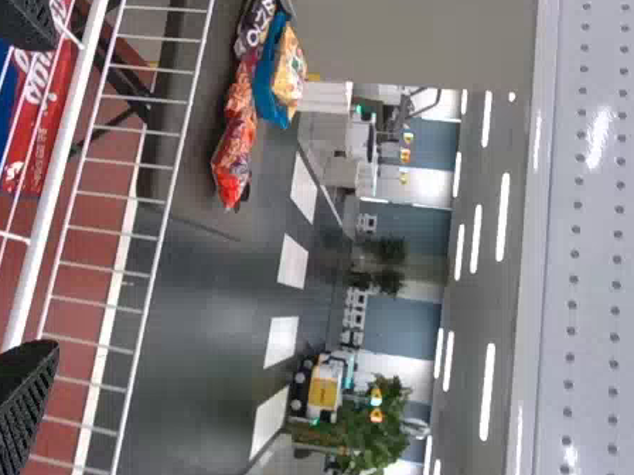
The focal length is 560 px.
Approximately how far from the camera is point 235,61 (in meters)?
1.342

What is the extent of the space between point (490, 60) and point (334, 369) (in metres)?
6.545

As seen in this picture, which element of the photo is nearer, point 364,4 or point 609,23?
point 609,23

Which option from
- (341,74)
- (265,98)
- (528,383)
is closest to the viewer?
(528,383)

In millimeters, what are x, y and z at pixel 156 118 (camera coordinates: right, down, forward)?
(-302, -225, 1019)

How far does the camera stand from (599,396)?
34.9 cm

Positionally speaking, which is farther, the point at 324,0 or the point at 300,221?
the point at 300,221

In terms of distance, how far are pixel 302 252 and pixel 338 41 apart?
536.5cm

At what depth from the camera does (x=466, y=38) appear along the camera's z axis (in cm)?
183.2

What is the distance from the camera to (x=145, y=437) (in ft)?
10.470

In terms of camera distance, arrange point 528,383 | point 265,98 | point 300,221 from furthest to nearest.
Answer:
point 300,221 → point 265,98 → point 528,383

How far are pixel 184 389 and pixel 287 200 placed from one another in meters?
2.900

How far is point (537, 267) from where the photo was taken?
0.369m

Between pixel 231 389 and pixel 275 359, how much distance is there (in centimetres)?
158.8

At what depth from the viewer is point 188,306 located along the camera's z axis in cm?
361.6

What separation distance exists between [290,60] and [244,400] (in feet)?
14.229

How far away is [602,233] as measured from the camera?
0.370 meters

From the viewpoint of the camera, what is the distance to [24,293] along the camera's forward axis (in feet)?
1.331

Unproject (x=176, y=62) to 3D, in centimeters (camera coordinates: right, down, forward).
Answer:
(-26.9, -33.5, 103.0)

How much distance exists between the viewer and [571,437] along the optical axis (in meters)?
0.346

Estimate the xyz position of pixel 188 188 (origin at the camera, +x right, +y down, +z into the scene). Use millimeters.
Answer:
(-272, -104, 1165)

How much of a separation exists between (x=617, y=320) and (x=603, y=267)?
0.033 meters
